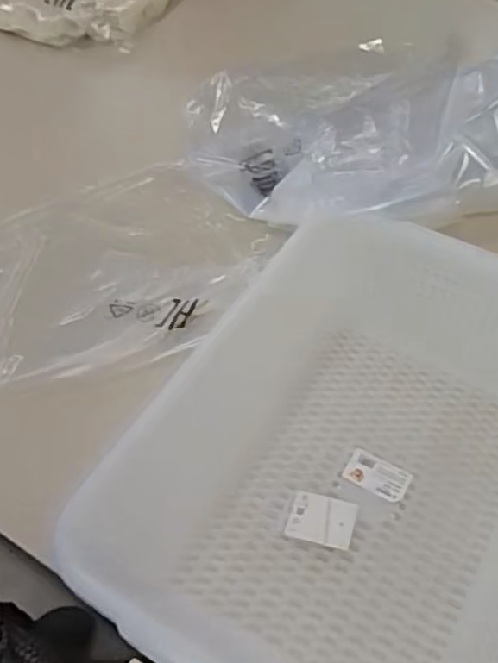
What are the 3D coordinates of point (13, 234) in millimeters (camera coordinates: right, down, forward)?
(-291, -121, 843)

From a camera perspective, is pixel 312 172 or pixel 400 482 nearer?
pixel 400 482

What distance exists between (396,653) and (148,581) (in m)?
0.214

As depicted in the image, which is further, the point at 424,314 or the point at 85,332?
the point at 85,332

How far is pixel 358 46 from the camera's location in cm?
103.9

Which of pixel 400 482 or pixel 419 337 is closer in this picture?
pixel 400 482

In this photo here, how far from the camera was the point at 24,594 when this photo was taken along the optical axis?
0.589 metres

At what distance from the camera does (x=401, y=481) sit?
60.2 centimetres

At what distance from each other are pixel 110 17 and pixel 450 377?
761 millimetres

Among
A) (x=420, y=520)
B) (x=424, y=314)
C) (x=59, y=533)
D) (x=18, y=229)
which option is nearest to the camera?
(x=59, y=533)

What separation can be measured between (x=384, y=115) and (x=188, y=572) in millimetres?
626

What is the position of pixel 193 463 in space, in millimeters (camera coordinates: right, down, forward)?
(-50, 124, 619)

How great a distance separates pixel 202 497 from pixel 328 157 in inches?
17.49

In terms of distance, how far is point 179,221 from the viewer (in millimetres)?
834

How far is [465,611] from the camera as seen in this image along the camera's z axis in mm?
526

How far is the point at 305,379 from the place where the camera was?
2.231 feet

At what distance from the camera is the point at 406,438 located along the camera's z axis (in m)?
0.635

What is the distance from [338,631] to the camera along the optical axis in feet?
1.747

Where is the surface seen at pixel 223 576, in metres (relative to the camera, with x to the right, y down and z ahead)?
(-0.020, 0.212, 0.568)

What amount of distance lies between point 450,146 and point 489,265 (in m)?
0.190

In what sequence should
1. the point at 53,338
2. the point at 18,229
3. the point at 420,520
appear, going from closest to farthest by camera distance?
the point at 420,520, the point at 53,338, the point at 18,229

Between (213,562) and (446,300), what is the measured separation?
0.336 metres

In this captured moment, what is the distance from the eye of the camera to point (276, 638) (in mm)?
534
